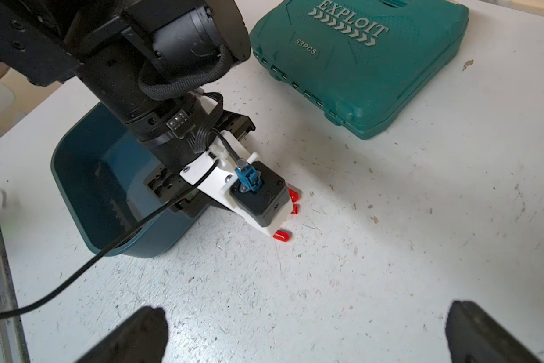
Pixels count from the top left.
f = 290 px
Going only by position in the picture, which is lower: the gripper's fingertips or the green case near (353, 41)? the gripper's fingertips
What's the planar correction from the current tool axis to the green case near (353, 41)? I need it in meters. right 0.063m, up 0.043m
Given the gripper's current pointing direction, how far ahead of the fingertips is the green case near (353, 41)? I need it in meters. 0.325m
